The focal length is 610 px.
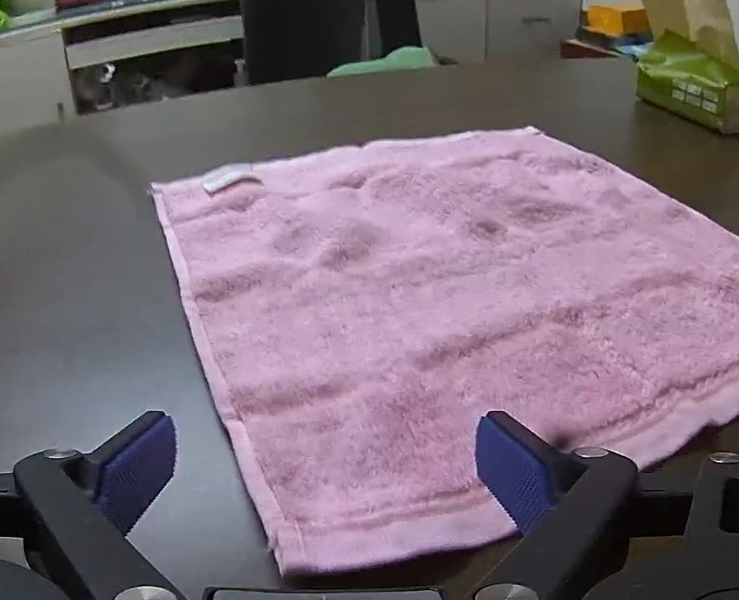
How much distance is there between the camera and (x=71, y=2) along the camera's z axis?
1.551 metres

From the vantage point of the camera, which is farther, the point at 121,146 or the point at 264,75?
the point at 264,75

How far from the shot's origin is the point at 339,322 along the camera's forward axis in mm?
273

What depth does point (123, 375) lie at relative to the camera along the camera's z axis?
0.838ft

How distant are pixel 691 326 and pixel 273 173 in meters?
0.287

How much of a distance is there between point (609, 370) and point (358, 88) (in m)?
0.526

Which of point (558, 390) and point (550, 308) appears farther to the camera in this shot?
point (550, 308)

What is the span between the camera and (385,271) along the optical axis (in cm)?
30.7

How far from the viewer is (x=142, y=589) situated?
63 mm

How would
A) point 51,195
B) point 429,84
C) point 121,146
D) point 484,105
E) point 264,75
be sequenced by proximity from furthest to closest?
1. point 264,75
2. point 429,84
3. point 484,105
4. point 121,146
5. point 51,195

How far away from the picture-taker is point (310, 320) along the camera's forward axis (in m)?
0.274

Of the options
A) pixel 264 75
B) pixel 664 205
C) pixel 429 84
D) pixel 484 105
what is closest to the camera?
pixel 664 205

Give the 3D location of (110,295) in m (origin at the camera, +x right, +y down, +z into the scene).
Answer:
(-0.140, -0.002, 0.311)

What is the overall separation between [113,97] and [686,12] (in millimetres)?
1482

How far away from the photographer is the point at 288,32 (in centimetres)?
142.0

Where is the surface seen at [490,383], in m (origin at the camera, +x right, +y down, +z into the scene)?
(0.048, 0.033, 0.237)

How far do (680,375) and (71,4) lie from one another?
1.907 m

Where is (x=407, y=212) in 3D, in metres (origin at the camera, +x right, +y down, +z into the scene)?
(0.022, -0.051, 0.359)

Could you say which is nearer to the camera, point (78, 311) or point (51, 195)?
point (78, 311)

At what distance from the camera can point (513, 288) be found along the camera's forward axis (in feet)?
0.963

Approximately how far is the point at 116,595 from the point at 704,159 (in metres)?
0.562

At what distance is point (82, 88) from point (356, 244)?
1484 mm

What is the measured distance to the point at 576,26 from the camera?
6.310 ft
